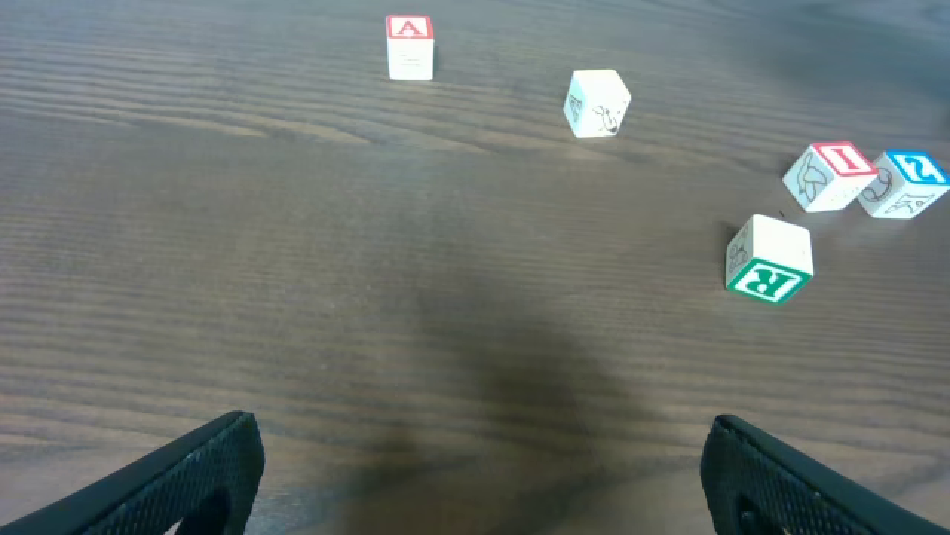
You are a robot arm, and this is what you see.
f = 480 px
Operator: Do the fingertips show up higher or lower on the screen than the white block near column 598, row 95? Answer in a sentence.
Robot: The fingertips are lower in the image.
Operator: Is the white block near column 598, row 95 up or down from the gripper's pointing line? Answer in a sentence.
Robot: In the gripper's frame, pointing straight at the white block near column 598, row 95 requires the gripper to move up.
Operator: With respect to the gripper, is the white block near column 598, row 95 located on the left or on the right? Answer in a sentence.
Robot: It's right for the white block near column 598, row 95.
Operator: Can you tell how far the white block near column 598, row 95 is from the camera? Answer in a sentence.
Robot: The camera is 29.6 centimetres from the white block near column 598, row 95.
